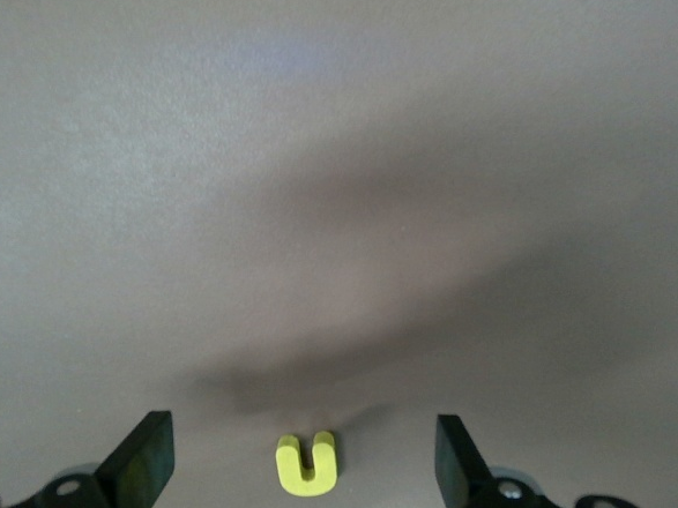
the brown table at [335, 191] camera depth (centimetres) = 16.0
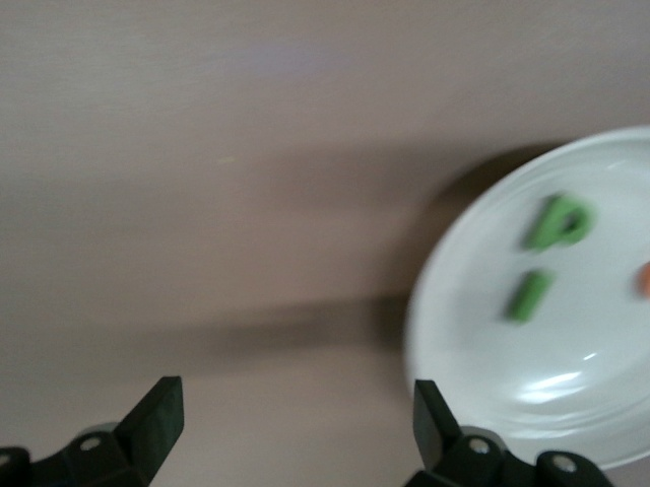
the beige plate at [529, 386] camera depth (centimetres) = 23.8
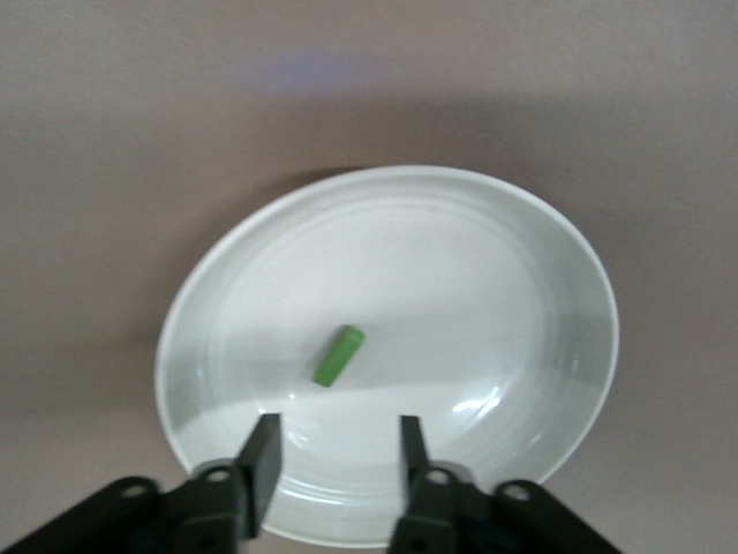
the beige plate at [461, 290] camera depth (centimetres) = 20.0
